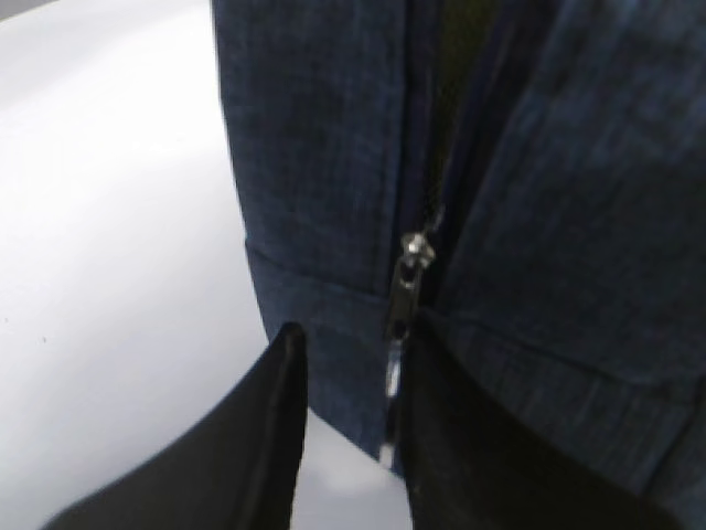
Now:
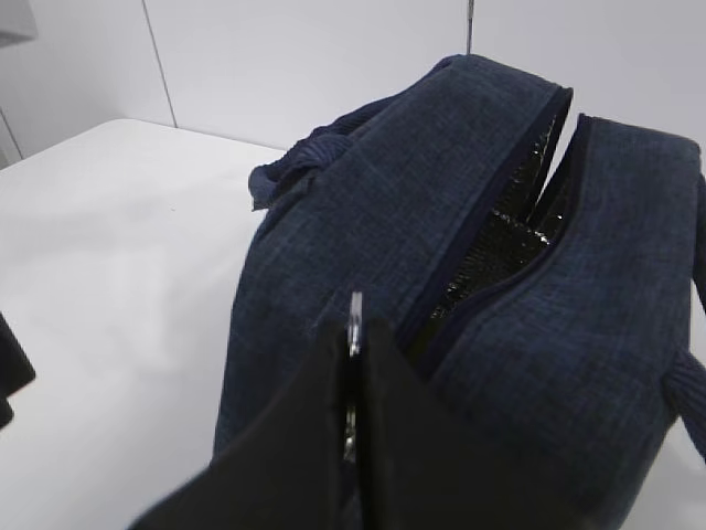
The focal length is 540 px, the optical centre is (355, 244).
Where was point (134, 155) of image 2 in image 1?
out of view
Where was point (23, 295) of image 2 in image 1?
[57, 102]
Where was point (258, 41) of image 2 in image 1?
out of view
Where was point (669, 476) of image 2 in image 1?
out of view
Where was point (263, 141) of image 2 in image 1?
out of view
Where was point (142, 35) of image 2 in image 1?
out of view
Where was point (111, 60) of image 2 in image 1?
out of view
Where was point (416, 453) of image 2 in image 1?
on the gripper
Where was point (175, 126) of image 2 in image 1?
out of view
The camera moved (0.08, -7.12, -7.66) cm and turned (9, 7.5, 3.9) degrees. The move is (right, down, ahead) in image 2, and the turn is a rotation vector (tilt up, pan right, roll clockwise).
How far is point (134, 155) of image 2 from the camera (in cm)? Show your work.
Match in image 1: out of view, so can't triangulate
Depth: about 69.7 cm
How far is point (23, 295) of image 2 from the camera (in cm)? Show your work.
Match in image 1: (57, 102)
Lens distortion: small
Corrected for the turn = (57, 102) rotated by (-9, -7.5, -3.9) degrees = (-40, 206)
Parallax in y = 206 - 295 = -89 px
Pixels from centre = 206 - 244 = -38 px
Depth = (focal length * move down - pixels from centre * move ahead) / parallax = (540 * (-7.12) - (-38) * (-7.66)) / (-89) = (-3844.8 - 291.08) / (-89) = -4135.88 / (-89) = 46.5 cm
